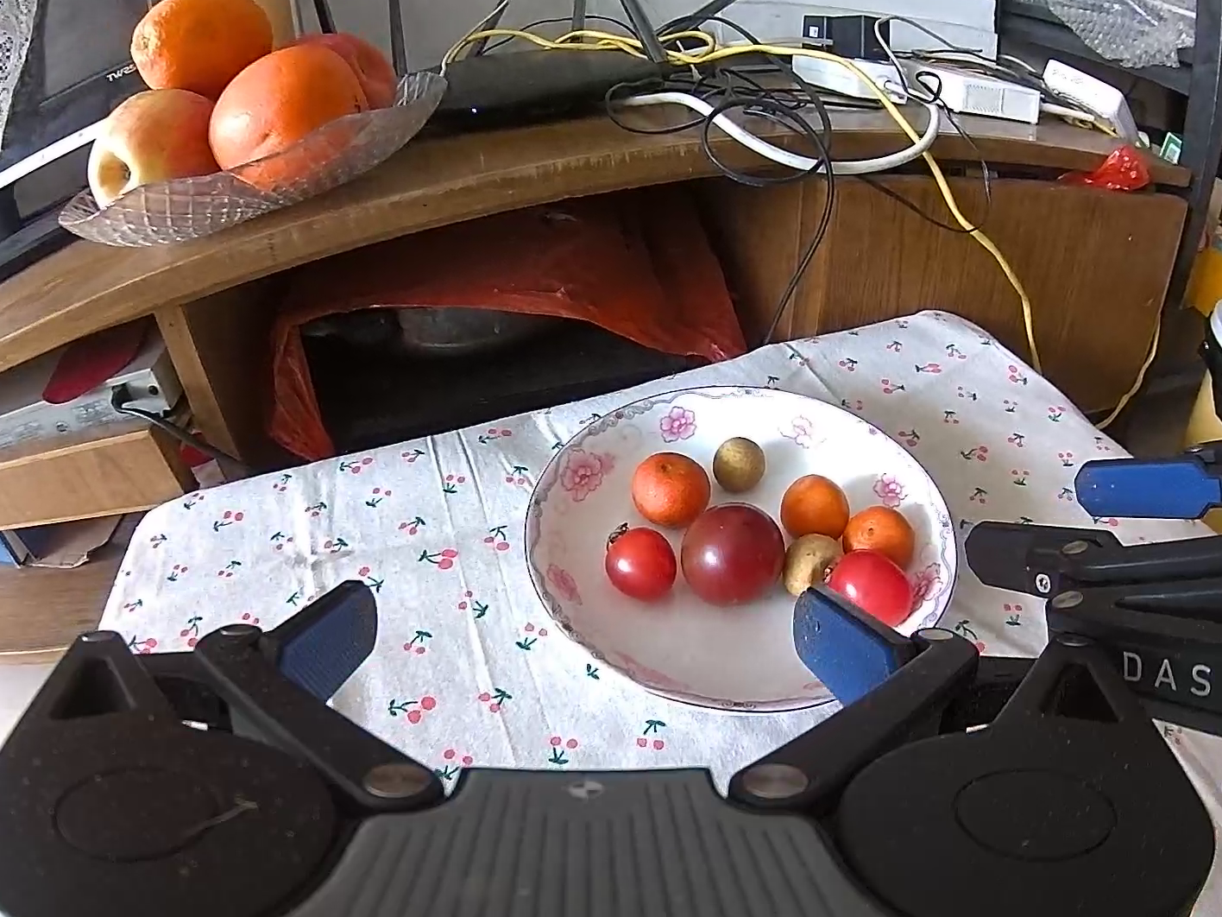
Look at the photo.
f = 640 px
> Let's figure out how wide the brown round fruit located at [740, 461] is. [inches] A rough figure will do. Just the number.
1
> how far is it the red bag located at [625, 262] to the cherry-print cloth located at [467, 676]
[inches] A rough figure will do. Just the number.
12
